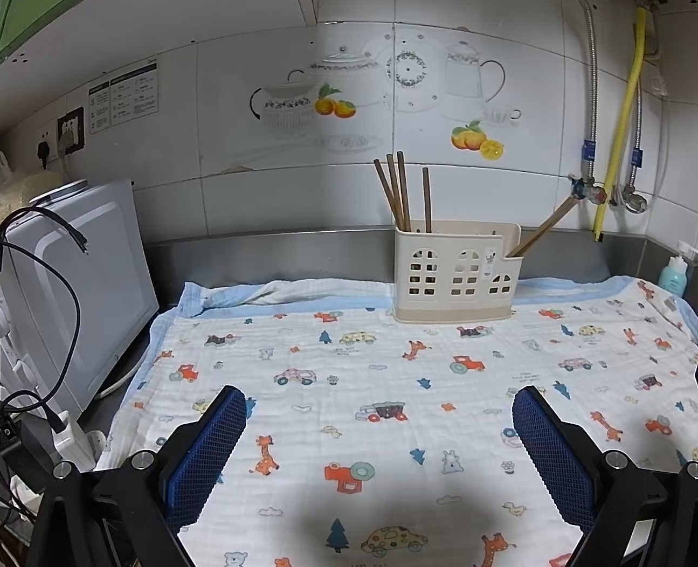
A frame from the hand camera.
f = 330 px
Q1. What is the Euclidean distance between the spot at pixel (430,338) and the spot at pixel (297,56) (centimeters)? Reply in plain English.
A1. The distance of the spot at pixel (430,338) from the spot at pixel (297,56) is about 48.6 centimeters.

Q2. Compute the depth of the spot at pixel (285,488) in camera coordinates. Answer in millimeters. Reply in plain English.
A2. Relative to the camera, the spot at pixel (285,488) sits at a depth of 253 millimeters.

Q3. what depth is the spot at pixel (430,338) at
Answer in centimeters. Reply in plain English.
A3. The depth of the spot at pixel (430,338) is 45.4 centimeters.

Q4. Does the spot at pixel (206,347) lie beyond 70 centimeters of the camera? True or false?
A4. false

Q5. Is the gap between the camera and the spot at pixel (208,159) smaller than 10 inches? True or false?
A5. false

